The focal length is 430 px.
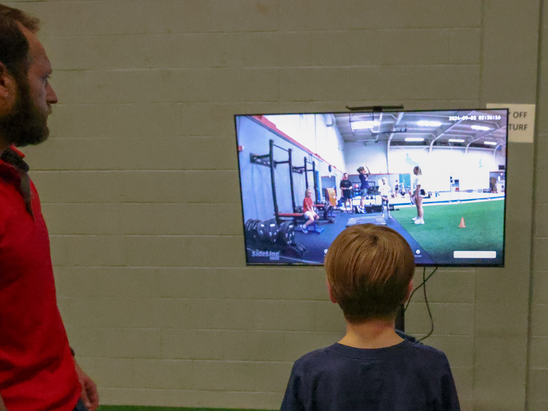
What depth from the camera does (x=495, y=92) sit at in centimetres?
223

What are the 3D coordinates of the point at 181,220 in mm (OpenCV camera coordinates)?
(-543, 87, 2491)

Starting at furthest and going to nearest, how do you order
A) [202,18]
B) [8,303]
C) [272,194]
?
[202,18] > [272,194] > [8,303]

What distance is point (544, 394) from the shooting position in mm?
2393

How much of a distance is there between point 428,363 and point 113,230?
2002mm

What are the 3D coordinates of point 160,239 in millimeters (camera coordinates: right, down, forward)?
(-673, 201, 2514)

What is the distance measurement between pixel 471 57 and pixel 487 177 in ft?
2.47

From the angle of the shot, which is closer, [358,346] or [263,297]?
[358,346]

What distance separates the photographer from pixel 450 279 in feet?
7.78

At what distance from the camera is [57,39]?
7.96 ft

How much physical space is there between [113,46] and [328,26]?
1.21m

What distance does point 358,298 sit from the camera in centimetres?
108

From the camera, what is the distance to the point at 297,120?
1932 millimetres

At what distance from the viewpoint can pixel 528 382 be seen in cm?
239

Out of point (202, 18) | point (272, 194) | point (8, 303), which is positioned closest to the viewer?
point (8, 303)

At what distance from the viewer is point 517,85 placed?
2217 millimetres

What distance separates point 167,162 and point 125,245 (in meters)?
0.56

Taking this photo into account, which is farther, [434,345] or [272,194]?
[434,345]

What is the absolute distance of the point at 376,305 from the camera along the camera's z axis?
1.09 meters

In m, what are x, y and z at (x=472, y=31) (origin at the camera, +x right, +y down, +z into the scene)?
(1.03, -0.90, 2.21)

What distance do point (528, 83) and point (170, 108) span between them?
192 centimetres

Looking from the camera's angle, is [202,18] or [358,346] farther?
[202,18]

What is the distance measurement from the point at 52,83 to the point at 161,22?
73cm
